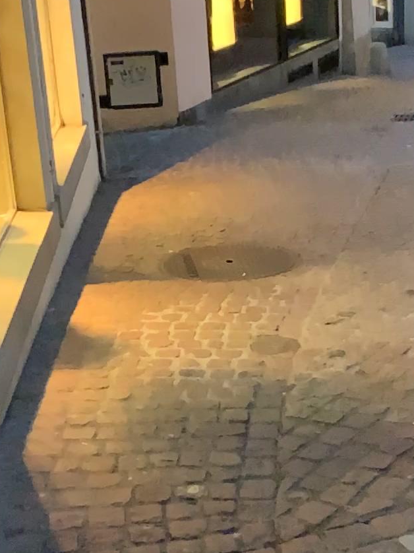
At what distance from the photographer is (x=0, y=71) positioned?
455cm

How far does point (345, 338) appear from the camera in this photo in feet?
13.1

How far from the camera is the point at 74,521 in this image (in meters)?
2.80

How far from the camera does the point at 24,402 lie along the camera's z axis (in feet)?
11.8

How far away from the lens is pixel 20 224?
474cm

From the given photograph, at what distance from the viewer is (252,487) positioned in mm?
2940

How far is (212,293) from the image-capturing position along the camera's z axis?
469 centimetres

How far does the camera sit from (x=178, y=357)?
3950 mm
